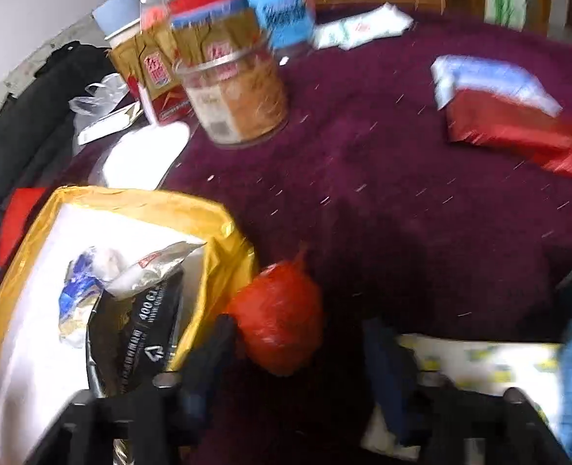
**Question:** what depth is the spot at (188, 130) at
**Answer:** Maybe 10.9 inches.

**Question:** Could you check if the spot at (439, 405) is closer to the camera than 1 inch?
**Answer:** nope

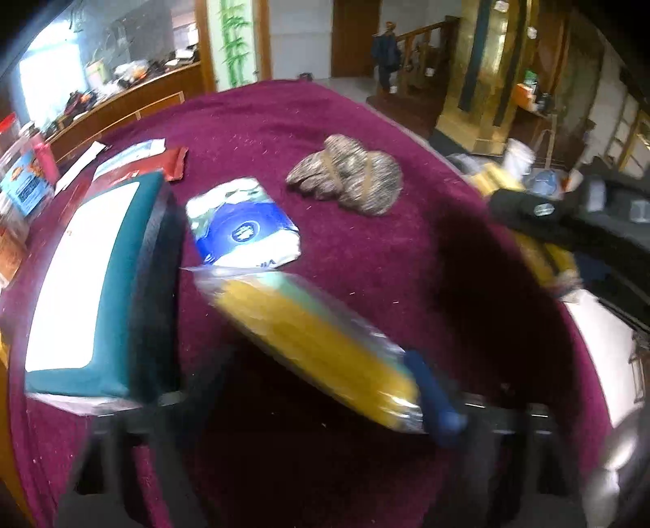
**Question:** what depth is the spot at (422, 282) at
**Answer:** Maybe 5.6 inches.

**Question:** Could you check if the spot at (289, 430) is closer to the camera than 2 inches?
**Answer:** nope

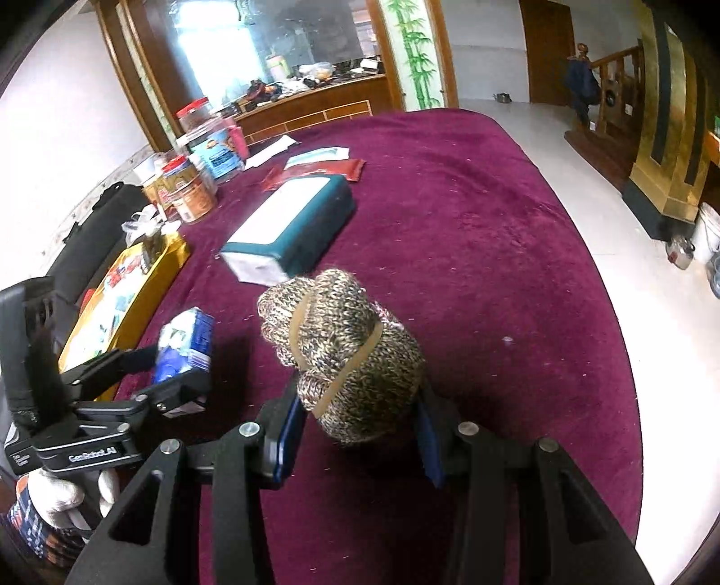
**Question:** what depth is the spot at (316, 309) at
**Answer:** Maybe 3.7 inches.

**Question:** Could you check if the spot at (168, 364) is closer to the camera than 10 inches?
**Answer:** yep

